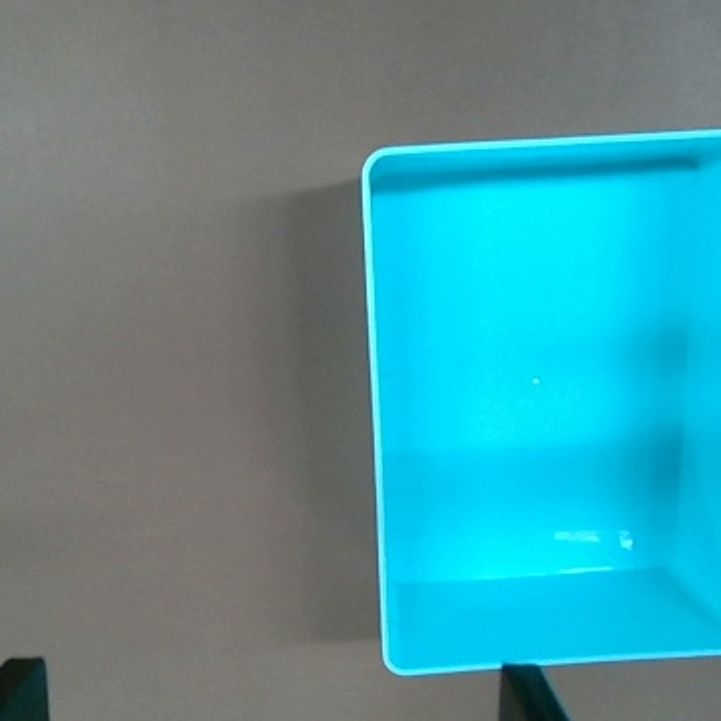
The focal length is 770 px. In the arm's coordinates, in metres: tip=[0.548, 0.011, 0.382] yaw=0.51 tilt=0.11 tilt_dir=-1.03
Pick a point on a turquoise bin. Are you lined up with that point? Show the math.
Turquoise bin: pixel (576, 397)
Going straight down, the gripper lands at: (306, 379)
Offset right in the image ≈ 0.173 m
Offset up in the image ≈ -0.014 m
Image right, in the arm's axes = (cos(yaw), sin(yaw)) = (cos(0.51), sin(0.51)) = (0.873, 0.488)
Image up, in the arm's axes = (-sin(yaw), cos(yaw)) = (-0.488, 0.873)
Move = offset right × image right + offset up × image up = 0.173 × (0.873, 0.488) + (-0.014) × (-0.488, 0.873) = (0.158, 0.072) m
Target = tip + move = (0.548, 0.011) + (0.158, 0.072) = (0.706, 0.083) m
Distance to move = √(0.158² + 0.072²) = 0.174 m
Lined up (within 0.02 m)? 0.174 ≥ 0.02, so no
